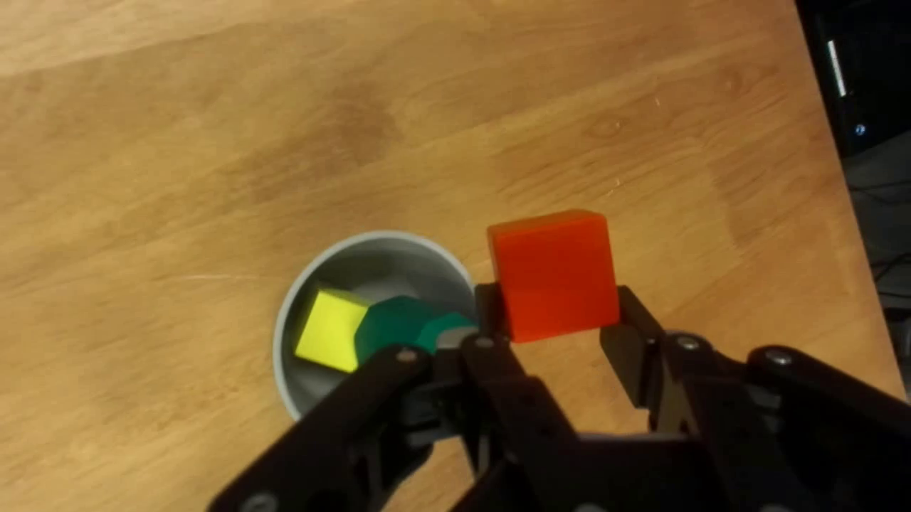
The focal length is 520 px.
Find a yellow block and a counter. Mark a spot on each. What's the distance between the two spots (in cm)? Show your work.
Yellow block: at (330, 328), depth: about 22.0 cm
Counter: at (178, 142), depth: about 22.5 cm
Gap across the image: about 10.4 cm
Depth gap = 22.5 - 22.0 = 0.5 cm
Total distance = sqrt(gap across the image^2 + depth gap^2) = sqrt(10.4^2 + 0.5^2) = 10.4 cm
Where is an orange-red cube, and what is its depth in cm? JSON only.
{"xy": [554, 275], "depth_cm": 14.9}
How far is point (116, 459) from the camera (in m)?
0.21
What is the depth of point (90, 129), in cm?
21.2
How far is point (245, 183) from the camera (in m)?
0.24
